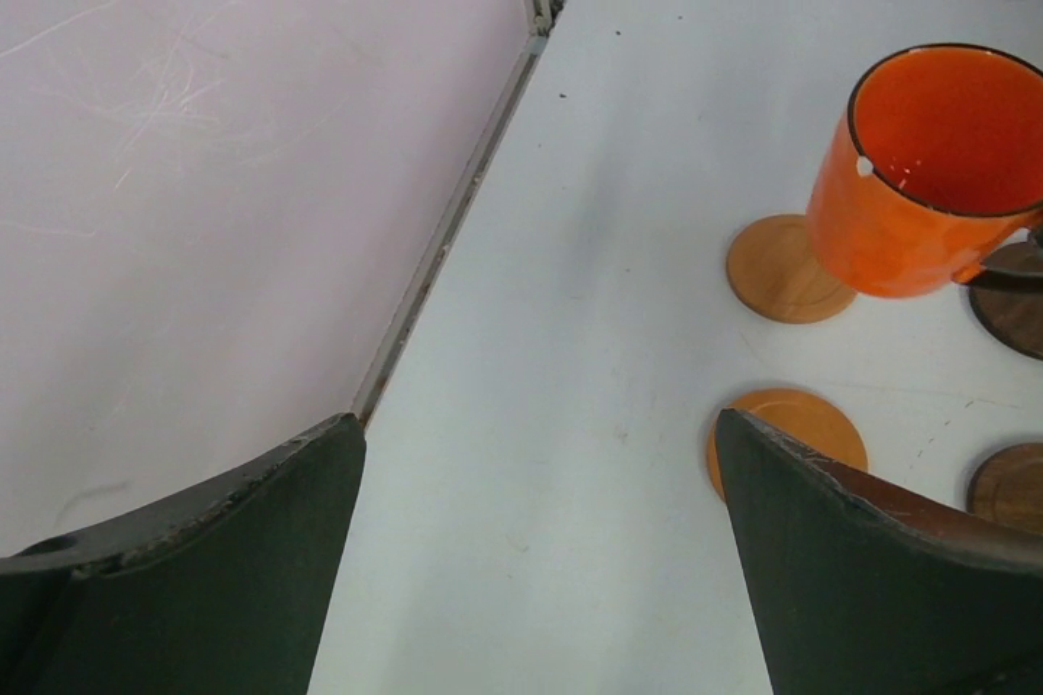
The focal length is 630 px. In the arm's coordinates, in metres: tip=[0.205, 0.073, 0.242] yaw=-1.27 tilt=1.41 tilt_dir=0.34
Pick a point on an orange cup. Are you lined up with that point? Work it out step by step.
Orange cup: at (951, 167)
Where the gripper would land if lowered vertically: (620, 593)
Error right in the image ~ 0.179 m
Error up in the image ~ 0.164 m
Image right, in the arm's axes = (cos(yaw), sin(yaw)) = (cos(-1.27), sin(-1.27)) = (0.296, -0.955)
Image up, in the arm's axes = (-sin(yaw), cos(yaw)) = (0.955, 0.296)
Move = error right * image right + error up * image up = 0.179 * (0.296, -0.955) + 0.164 * (0.955, 0.296) = (0.210, -0.122) m
New position = tip + move = (0.205, 0.073) + (0.210, -0.122) = (0.415, -0.049) m
Distance to move = sqrt(0.210**2 + (-0.122)**2) = 0.243 m
Lined up (within 0.02 m)? 0.243 >= 0.02, so no
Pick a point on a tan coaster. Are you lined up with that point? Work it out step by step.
Tan coaster: at (784, 285)
Where the gripper would land if lowered vertically: (620, 593)
Error right in the image ~ 0.124 m
Error up in the image ~ 0.193 m
Image right, in the arm's axes = (cos(yaw), sin(yaw)) = (cos(-1.27), sin(-1.27)) = (0.296, -0.955)
Image up, in the arm's axes = (-sin(yaw), cos(yaw)) = (0.955, 0.296)
Move = error right * image right + error up * image up = 0.124 * (0.296, -0.955) + 0.193 * (0.955, 0.296) = (0.221, -0.061) m
New position = tip + move = (0.205, 0.073) + (0.221, -0.061) = (0.426, 0.012) m
Distance to move = sqrt(0.221**2 + (-0.061)**2) = 0.229 m
Lined up (within 0.02 m)? 0.229 >= 0.02, so no
